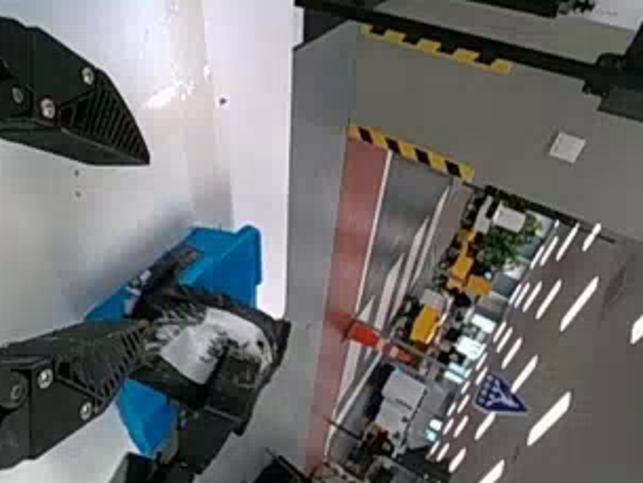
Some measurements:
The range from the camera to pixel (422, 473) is 6.64 meters.
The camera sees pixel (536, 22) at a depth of 2.39 meters.
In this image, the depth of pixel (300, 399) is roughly 4.48 meters.
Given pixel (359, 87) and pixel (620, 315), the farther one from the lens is pixel (620, 315).
